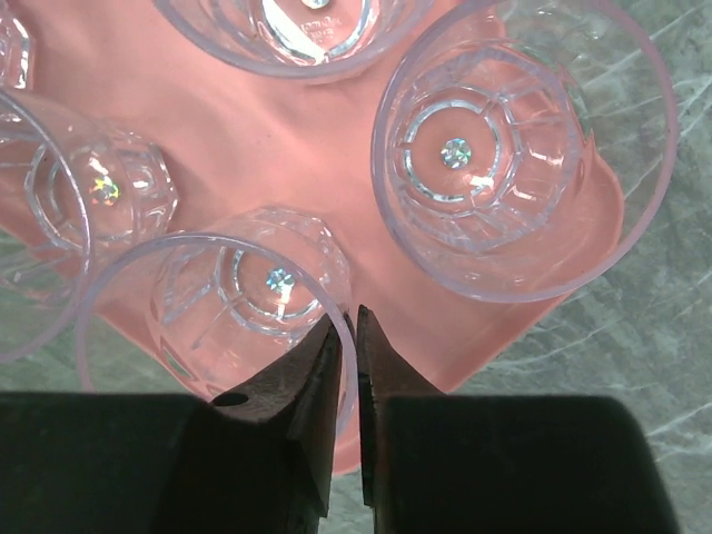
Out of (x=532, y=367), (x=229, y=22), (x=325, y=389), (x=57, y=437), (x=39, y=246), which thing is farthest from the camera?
(x=532, y=367)

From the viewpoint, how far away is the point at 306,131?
7.83 inches

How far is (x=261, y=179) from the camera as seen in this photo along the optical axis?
0.668 ft

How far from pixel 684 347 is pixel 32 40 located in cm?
35.2

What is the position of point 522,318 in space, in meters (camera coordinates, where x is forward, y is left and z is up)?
(0.221, -0.080, -0.027)

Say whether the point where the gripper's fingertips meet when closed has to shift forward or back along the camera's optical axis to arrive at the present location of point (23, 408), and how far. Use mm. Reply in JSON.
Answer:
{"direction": "back", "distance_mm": 116}

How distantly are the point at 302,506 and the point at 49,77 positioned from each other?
0.212m

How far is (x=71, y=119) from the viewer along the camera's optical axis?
0.189 meters

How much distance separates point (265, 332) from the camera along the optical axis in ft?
0.735

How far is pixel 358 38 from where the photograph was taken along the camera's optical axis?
0.187 m

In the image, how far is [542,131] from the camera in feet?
0.662

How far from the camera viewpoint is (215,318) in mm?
220

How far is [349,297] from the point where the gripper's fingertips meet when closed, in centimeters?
6.7

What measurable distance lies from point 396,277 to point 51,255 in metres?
0.167

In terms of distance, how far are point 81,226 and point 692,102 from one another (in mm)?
294

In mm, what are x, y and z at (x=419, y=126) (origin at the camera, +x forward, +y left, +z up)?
(199, -25, 63)

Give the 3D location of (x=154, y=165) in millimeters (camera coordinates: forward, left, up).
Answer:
(197, 95, 45)

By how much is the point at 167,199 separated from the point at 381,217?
100 millimetres

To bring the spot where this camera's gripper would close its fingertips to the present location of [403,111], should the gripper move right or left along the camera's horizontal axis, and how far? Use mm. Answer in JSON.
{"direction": "right", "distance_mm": 23}

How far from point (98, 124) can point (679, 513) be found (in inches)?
15.26

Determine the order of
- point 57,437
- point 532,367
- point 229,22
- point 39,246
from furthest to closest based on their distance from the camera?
point 532,367, point 39,246, point 229,22, point 57,437

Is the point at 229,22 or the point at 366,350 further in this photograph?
the point at 229,22

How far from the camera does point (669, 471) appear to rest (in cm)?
26.0

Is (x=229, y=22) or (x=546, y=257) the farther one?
(x=546, y=257)

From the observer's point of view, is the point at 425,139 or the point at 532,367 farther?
the point at 532,367

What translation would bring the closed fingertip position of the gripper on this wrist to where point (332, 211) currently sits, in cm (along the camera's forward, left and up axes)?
(6.0, 1.0, 4.4)

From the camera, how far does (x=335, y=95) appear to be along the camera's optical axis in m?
0.195
